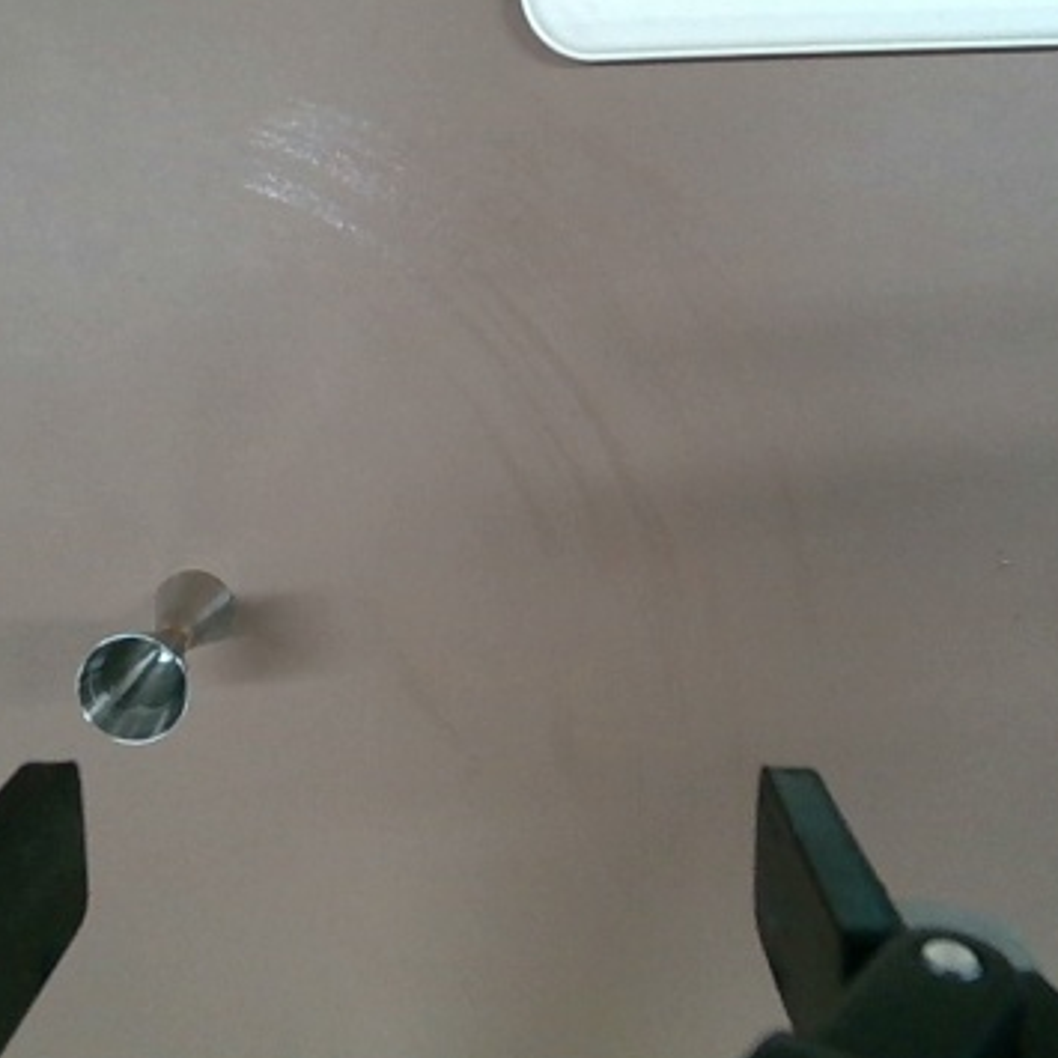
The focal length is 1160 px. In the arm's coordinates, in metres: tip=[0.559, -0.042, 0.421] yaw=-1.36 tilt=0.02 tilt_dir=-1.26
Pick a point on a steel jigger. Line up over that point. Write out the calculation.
Steel jigger: pixel (138, 683)
Going straight down, the gripper lands at: (457, 451)
Offset right in the picture ≈ -0.138 m
Offset up in the picture ≈ -0.084 m
Picture right, in the arm's axes = (cos(yaw), sin(yaw)) = (cos(-1.36), sin(-1.36)) = (0.209, -0.978)
Picture up, in the arm's axes = (-sin(yaw), cos(yaw)) = (0.978, 0.209)
Move = offset right × picture right + offset up × picture up = -0.138 × (0.209, -0.978) + (-0.084) × (0.978, 0.209) = (-0.111, 0.117) m
Goal = tip + move = (0.559, -0.042) + (-0.111, 0.117) = (0.448, 0.075) m
Length of the move = √((-0.111)² + 0.117²) = 0.161 m
Lined up already (within 0.02 m)? 0.161 ≥ 0.02, so no
